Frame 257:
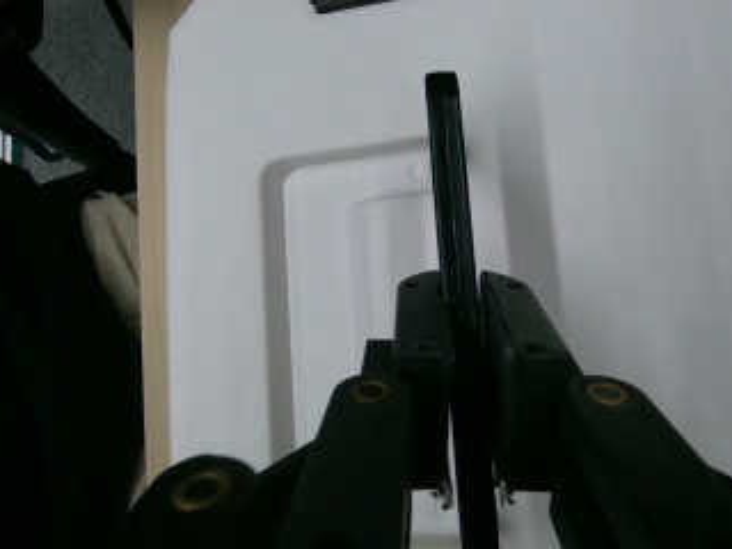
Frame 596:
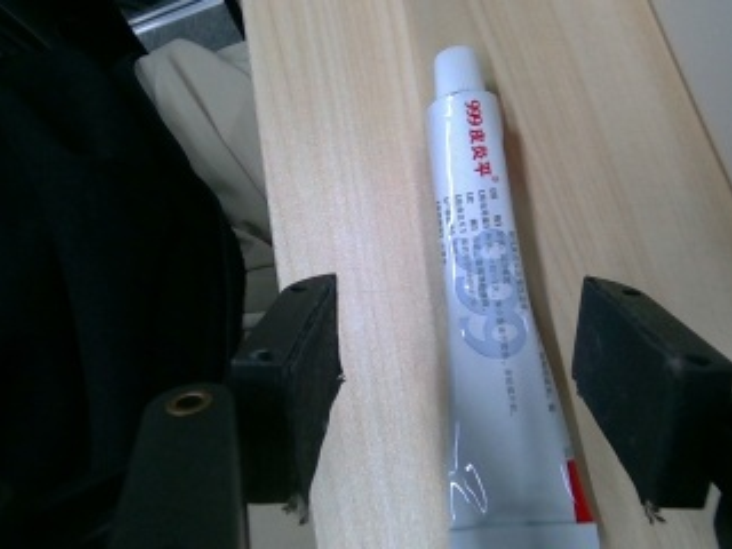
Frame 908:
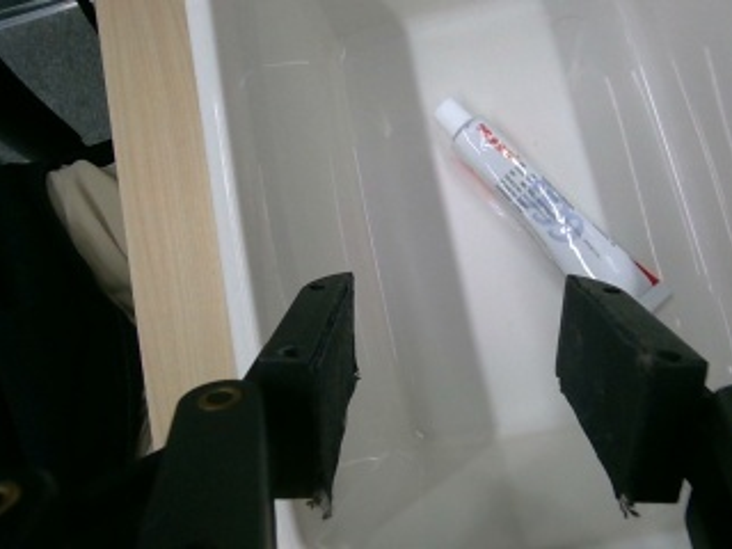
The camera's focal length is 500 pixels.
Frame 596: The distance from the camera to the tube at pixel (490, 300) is 12.1 centimeters.
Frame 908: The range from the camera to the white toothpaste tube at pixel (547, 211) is 22.2 centimeters.
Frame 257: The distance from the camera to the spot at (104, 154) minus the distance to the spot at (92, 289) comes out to 18.3 centimeters.
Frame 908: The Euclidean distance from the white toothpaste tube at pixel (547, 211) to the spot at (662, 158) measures 6.5 centimeters.
